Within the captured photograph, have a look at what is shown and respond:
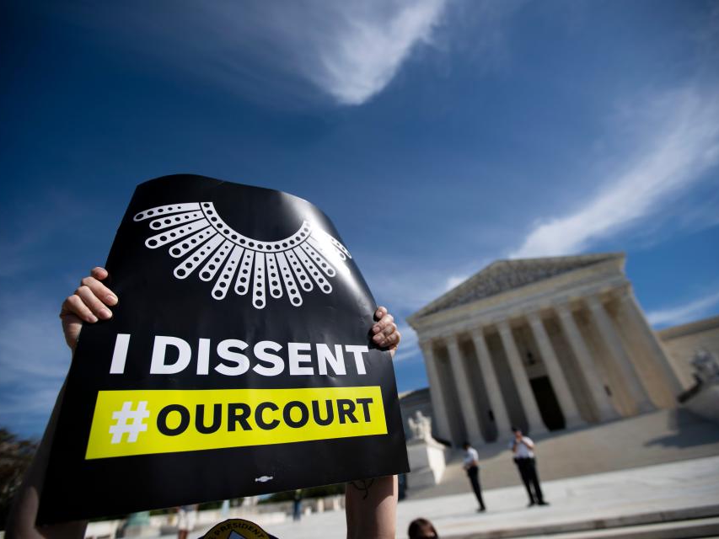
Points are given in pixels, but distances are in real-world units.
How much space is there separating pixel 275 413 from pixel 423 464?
17983 mm

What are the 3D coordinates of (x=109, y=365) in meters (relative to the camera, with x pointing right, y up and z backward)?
(-0.86, -0.33, -1.25)

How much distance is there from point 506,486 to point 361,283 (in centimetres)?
1642

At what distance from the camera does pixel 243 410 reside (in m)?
1.39

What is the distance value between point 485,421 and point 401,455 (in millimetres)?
30961

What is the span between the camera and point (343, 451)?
1480 mm

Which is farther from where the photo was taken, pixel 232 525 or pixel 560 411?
pixel 560 411

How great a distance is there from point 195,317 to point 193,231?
0.42 meters

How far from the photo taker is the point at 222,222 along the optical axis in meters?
1.78

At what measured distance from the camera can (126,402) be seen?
123cm

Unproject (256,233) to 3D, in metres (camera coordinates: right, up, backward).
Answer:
(-0.52, 0.18, -1.83)

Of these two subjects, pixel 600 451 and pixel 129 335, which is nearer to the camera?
pixel 129 335

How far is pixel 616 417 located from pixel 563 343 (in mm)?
8131

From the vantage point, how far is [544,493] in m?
10.4

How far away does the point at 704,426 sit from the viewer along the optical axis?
14963 millimetres

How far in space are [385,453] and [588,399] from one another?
32.2m

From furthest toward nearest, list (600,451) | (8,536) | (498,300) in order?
(498,300) → (600,451) → (8,536)

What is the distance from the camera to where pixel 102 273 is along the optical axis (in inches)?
54.0

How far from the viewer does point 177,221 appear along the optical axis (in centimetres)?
166

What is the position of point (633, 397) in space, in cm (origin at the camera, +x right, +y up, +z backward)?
(1683, -790, -2181)

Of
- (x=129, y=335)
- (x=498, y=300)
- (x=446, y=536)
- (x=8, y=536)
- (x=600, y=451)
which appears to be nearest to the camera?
(x=8, y=536)

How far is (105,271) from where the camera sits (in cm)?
138
